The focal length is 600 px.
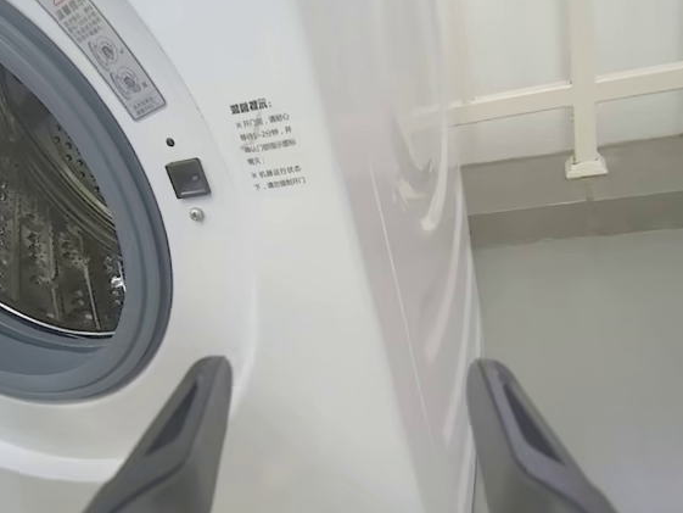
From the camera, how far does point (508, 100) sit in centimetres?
120.1

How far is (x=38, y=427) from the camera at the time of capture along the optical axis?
51.1 cm

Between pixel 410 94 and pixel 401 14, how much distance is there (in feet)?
0.18

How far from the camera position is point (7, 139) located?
55.6cm

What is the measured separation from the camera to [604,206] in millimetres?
1091

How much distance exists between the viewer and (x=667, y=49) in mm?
1117

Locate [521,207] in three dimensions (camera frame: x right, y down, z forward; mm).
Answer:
(338, -90, 1140)

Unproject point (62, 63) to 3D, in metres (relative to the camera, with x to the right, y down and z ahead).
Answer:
(-0.156, -0.107, 0.342)

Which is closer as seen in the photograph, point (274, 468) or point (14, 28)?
point (14, 28)

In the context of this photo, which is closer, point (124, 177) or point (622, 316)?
point (124, 177)

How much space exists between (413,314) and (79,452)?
0.33 m

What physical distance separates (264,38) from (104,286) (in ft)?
1.20

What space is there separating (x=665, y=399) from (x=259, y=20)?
0.69 metres

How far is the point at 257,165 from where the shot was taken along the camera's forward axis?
1.046 feet

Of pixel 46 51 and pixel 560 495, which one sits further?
pixel 46 51

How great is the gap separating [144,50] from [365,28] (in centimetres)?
12.5

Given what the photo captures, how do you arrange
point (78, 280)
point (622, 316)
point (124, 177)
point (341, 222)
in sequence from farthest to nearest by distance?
point (622, 316)
point (78, 280)
point (124, 177)
point (341, 222)

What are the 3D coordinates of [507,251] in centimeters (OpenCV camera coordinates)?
(32.2, -0.8, 117.1)

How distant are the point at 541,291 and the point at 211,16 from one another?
2.769 feet

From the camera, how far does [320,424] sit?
40.0 cm

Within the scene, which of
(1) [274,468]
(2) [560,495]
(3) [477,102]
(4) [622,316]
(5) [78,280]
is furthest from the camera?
(3) [477,102]

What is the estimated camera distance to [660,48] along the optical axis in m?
1.12

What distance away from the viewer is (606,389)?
767 mm
